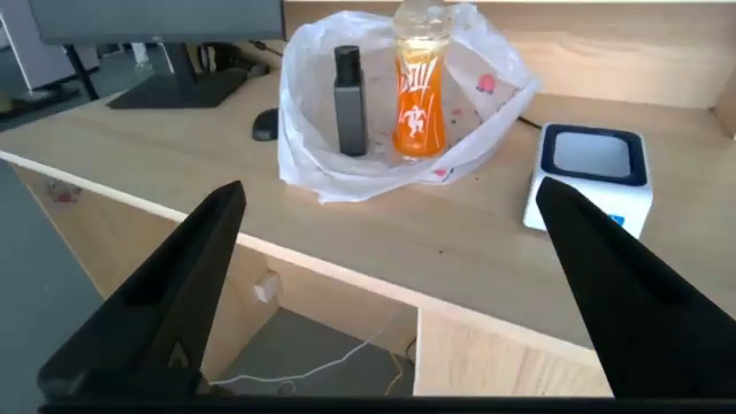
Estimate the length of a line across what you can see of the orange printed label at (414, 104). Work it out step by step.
Actual size: about 5.2 cm
Opposite edges: (398, 104), (441, 104)
Apparent size = 441 - 398 = 43 px
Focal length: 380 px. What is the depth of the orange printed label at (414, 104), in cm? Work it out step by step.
Distance = focal length * actual size / apparent size = 380 * 5.2 / 43 = 46.0 cm
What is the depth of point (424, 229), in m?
0.410
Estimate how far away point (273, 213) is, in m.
0.456
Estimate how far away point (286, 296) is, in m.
1.476
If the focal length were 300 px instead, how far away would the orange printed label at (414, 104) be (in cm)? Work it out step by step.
Distance = focal length * actual size / apparent size = 300 * 5.2 / 43 = 36.3 cm
